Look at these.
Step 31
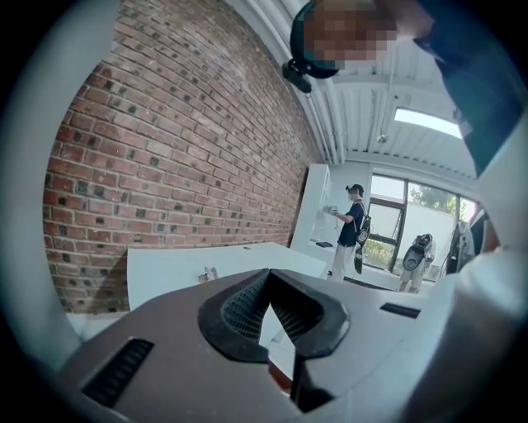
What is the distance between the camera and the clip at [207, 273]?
The clip at [207, 273] sits about 40 cm away.
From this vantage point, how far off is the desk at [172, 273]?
The depth is 38 cm.
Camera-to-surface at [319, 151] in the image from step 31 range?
Roughly 225 cm from the viewpoint.
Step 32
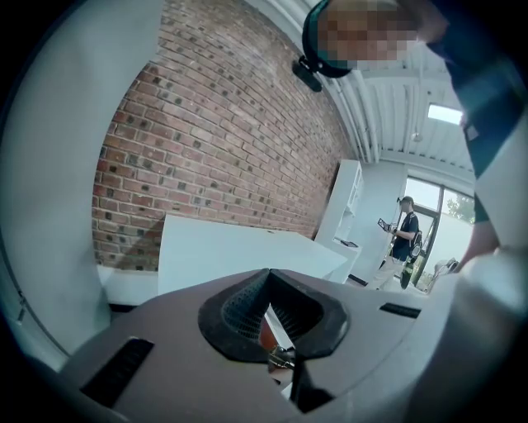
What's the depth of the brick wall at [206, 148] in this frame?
It's about 60 cm away.
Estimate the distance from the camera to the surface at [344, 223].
Depth: 189 cm.
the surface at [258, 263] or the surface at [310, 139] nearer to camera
That would be the surface at [258, 263].
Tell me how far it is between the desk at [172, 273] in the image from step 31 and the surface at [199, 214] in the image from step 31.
Looks like 34 cm.
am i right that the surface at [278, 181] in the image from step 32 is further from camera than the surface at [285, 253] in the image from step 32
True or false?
true
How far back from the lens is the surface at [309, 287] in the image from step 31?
8 cm.
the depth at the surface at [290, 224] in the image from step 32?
It's roughly 129 cm from the lens.
